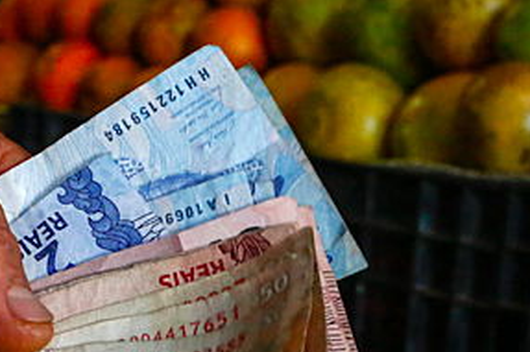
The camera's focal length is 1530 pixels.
From where this photo was taken, how far away is the blue banknote located at (307, 185)?
A: 41 cm B: 21 cm C: 5 cm D: 10 cm
-> A
